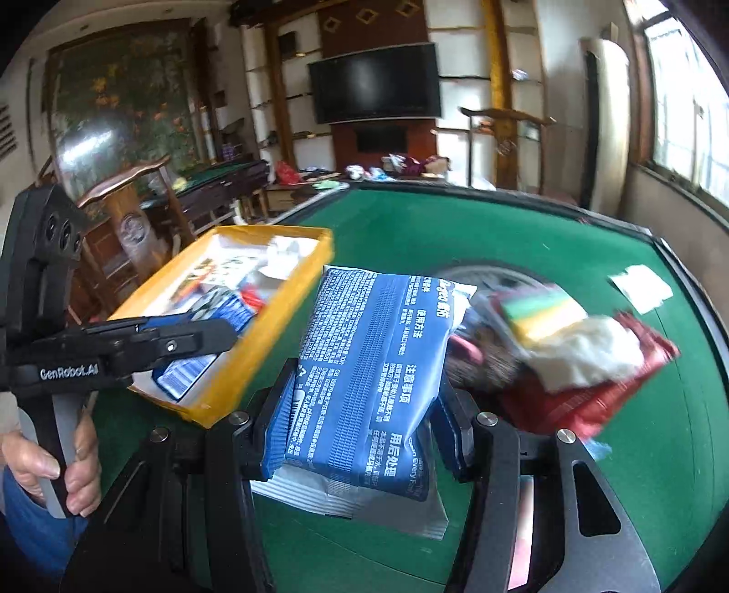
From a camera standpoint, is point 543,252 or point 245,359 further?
point 543,252

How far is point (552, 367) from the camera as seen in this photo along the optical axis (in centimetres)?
15.0

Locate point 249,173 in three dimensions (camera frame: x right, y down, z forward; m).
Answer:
(-0.804, -0.900, 1.785)

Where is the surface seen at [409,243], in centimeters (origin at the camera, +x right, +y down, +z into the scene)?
(7.6, -8.5, 43.0)

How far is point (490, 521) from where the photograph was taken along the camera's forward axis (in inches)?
1.56

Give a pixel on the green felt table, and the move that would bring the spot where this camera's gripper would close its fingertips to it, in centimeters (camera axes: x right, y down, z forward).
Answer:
(455, 227), offset (16.6, -15.9, 33.5)

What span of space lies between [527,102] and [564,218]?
1.858 metres

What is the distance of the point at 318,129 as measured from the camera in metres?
2.515

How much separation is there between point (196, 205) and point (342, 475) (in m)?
1.860

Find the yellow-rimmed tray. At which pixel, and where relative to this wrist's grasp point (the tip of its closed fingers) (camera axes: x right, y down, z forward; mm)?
[273,329], offset (-94, -4, 157)

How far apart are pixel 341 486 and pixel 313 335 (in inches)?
2.33

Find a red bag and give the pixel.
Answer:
(592,402)

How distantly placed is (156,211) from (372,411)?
6.718 ft

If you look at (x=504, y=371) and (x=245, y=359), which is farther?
(x=245, y=359)

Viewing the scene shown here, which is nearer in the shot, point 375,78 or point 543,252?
point 543,252

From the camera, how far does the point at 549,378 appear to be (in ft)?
0.496

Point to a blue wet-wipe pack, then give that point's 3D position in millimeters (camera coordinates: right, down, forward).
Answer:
(369, 383), at (3, 29, 93)

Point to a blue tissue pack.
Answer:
(187,373)

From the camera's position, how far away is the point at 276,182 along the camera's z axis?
2805 mm

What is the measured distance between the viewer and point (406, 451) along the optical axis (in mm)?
78

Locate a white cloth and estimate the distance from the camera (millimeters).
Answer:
(587, 356), 134 millimeters

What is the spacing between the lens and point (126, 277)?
1.435 m

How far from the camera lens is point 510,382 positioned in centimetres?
17.3
